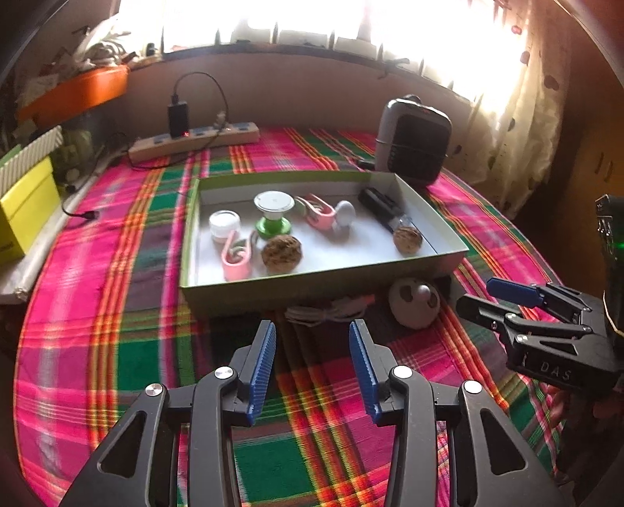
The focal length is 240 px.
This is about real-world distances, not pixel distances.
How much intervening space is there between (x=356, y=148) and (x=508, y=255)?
0.36 m

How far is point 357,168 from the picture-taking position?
0.36 metres

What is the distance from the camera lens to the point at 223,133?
1.205ft

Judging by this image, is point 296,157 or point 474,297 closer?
point 474,297

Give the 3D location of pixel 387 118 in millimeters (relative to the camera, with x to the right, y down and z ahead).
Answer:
(108, -210, 286)

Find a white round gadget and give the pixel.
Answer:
(413, 302)

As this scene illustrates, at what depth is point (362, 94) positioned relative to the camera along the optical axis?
0.50 meters

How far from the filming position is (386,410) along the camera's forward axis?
0.208 ft

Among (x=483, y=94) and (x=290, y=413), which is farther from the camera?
(x=483, y=94)

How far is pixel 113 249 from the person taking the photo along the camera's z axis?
0.18 metres

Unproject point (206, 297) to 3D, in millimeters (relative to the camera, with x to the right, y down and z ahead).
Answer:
(-64, 19, 135)

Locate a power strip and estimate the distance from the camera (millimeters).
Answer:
(195, 142), 353 millimeters

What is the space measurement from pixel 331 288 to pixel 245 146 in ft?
1.12

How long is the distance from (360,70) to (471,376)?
65.8 centimetres

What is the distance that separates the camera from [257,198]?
0.20m

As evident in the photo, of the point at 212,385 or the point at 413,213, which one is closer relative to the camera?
the point at 212,385

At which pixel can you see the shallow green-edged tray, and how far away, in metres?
(312,291), 0.160 metres

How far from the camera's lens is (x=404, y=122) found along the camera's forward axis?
0.28 meters

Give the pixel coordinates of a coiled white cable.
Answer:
(332, 310)

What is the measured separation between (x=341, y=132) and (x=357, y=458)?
62.3cm

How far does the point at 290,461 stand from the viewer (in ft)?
0.32
